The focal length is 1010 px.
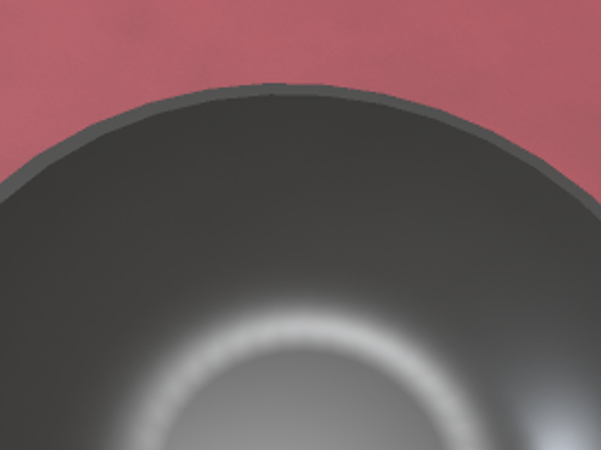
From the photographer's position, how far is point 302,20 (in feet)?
0.848

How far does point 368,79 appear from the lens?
24.8 cm

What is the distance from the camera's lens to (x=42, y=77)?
0.235 m

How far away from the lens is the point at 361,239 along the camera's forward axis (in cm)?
20.1

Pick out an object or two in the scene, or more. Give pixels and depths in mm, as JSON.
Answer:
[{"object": "bowl", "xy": [296, 407], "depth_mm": 188}]

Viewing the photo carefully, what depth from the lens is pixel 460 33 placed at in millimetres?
264
